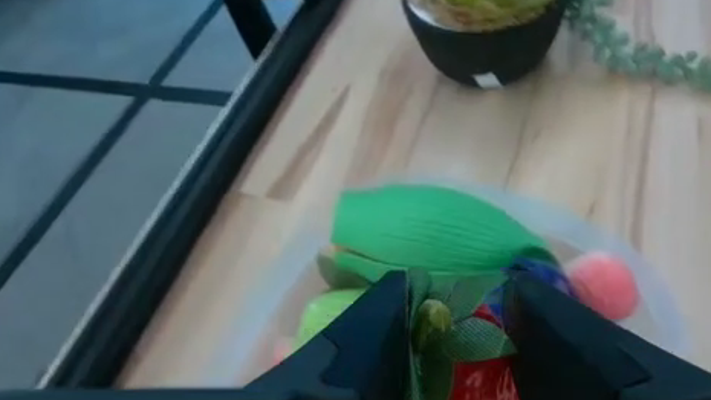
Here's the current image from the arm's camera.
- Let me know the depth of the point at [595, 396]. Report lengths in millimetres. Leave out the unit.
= 59
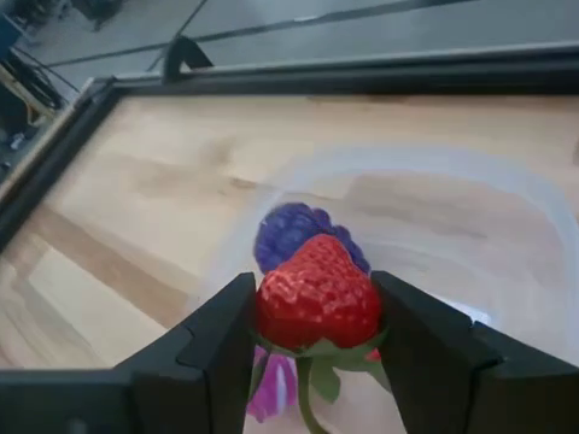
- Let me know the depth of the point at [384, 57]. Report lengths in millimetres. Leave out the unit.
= 305
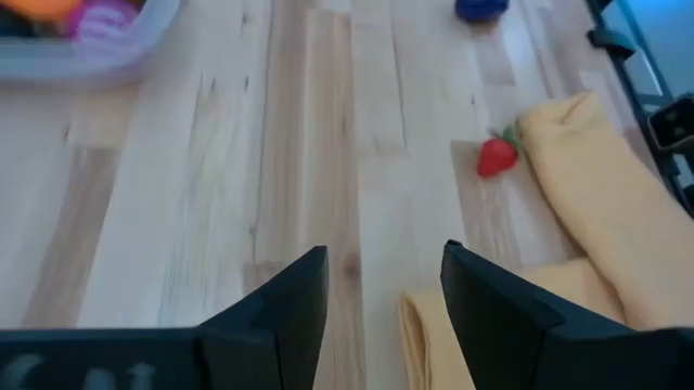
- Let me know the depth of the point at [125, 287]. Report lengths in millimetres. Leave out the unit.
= 220
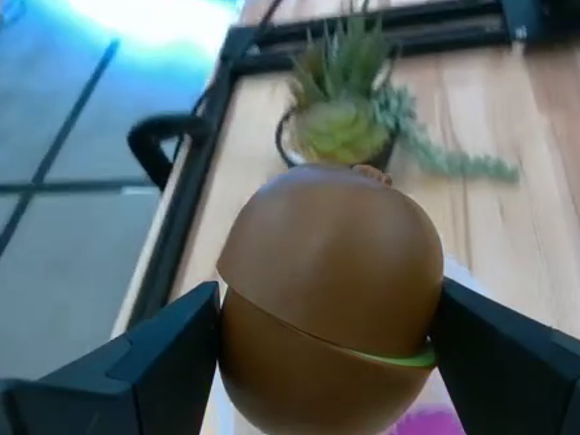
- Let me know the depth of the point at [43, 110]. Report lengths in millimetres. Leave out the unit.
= 2190
